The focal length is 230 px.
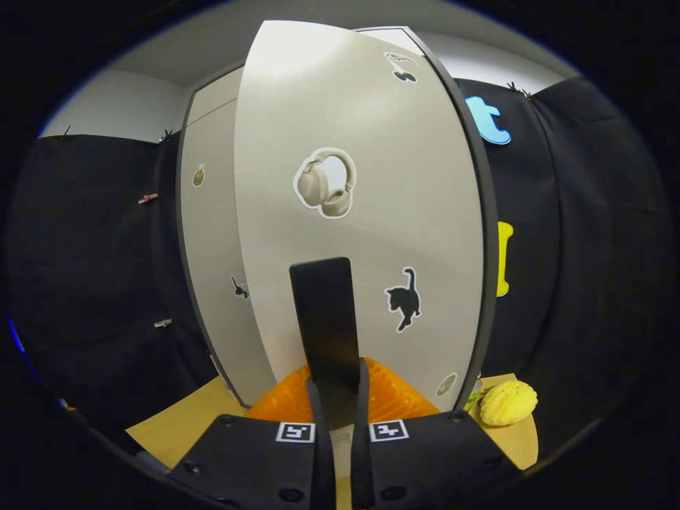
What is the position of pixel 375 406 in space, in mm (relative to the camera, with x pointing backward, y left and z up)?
(-79, -16, -76)

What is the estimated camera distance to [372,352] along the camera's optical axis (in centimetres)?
13.3

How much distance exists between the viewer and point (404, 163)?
121 mm

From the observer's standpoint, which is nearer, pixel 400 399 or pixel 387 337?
pixel 400 399

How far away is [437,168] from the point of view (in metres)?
0.122

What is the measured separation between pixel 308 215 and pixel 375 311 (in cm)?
7.5

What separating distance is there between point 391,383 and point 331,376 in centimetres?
3.2

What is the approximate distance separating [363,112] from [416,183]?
0.199 feet

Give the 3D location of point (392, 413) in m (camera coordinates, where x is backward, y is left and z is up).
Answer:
(-0.072, -0.022, -0.076)

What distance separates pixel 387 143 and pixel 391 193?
0.117 ft

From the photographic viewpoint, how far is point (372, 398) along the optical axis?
85 millimetres

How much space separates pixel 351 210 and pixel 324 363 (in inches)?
3.67

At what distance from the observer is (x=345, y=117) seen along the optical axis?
0.115 metres

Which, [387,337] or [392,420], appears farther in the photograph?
[387,337]

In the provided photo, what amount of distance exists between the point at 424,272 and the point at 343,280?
0.060 metres

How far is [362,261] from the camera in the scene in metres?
0.126

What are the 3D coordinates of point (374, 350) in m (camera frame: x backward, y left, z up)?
(-0.133, -0.022, -0.070)

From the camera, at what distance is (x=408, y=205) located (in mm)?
125

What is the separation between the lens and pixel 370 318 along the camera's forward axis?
13.2 cm

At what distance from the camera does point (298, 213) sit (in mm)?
120

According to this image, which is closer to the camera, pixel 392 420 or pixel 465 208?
pixel 392 420
